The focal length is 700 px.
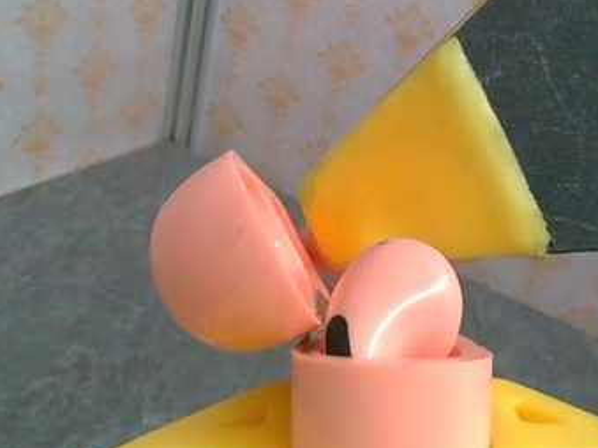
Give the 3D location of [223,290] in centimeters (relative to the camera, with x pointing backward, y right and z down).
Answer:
(-6.8, -0.7, 0.6)

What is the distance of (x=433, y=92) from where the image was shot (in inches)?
3.95

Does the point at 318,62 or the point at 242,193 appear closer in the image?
the point at 242,193

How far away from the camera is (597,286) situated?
709 millimetres

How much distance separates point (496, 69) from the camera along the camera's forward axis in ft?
0.323

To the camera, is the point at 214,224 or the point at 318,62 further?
the point at 318,62

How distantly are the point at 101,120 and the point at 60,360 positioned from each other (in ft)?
1.193

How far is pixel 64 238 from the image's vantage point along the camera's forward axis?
65.5 cm

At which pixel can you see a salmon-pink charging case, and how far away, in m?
(388, 445), 0.064 m

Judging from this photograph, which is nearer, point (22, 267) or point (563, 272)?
point (22, 267)

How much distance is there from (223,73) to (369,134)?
78.9cm

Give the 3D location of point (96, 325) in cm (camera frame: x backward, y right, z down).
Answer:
(-56.2, -15.4, 7.7)

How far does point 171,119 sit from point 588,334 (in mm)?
559

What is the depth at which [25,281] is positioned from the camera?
1.945ft

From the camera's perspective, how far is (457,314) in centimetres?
7.6

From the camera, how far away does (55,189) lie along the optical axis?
72.8 centimetres

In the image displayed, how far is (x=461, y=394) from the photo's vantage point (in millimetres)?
65

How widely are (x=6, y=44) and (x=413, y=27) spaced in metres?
0.399
